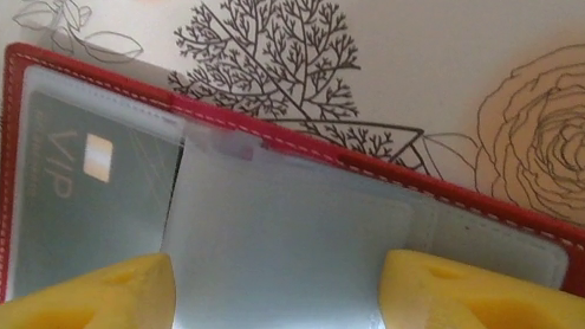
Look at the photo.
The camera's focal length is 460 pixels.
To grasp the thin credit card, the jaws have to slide left.
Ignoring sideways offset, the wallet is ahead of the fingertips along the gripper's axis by 0.3 inches.
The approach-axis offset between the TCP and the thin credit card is 1.1 inches.
